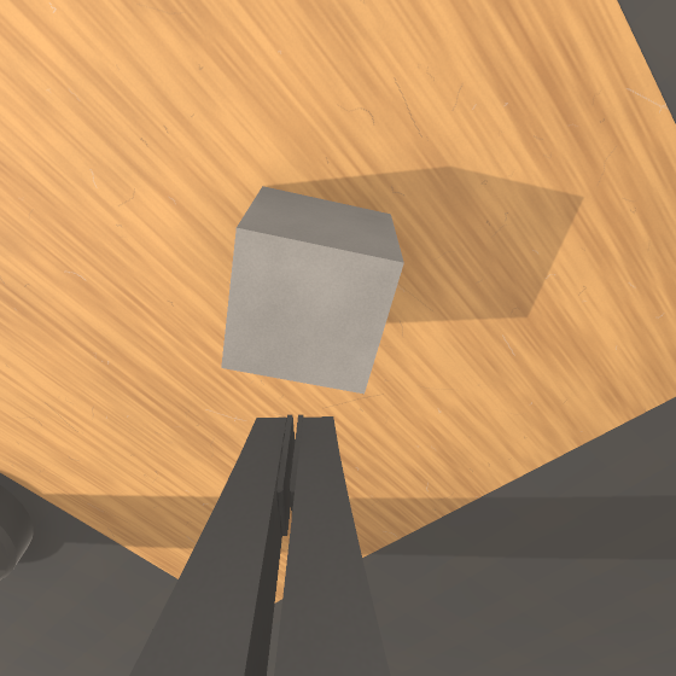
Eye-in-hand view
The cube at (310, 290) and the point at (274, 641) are 31.9 cm apart.
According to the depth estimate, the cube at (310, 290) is 15.3 cm from the camera.
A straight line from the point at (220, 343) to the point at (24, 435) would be 12.6 cm long.
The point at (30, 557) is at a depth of 31.1 cm.
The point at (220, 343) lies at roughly 22.5 cm from the camera.
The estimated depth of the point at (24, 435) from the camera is 25.6 cm.
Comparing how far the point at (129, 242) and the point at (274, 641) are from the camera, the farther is the point at (274, 641).
